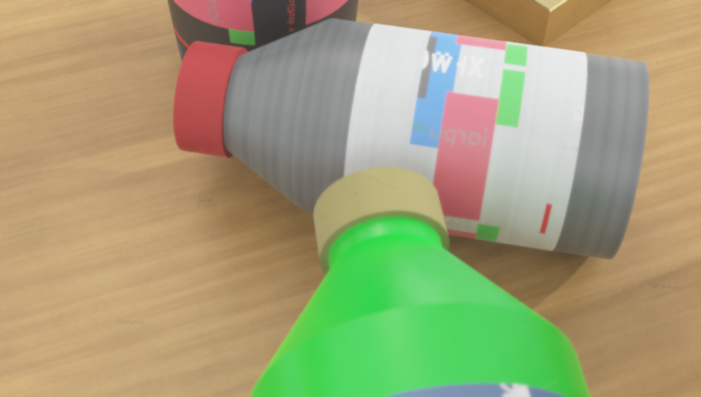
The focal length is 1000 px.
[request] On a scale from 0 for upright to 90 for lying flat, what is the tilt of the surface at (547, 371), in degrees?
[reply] 55
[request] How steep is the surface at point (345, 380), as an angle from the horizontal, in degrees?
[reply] 25
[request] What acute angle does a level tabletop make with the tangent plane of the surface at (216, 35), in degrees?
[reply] 87
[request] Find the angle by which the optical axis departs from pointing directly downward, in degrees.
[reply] 41
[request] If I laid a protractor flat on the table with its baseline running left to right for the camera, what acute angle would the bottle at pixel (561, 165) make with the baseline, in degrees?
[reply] 11
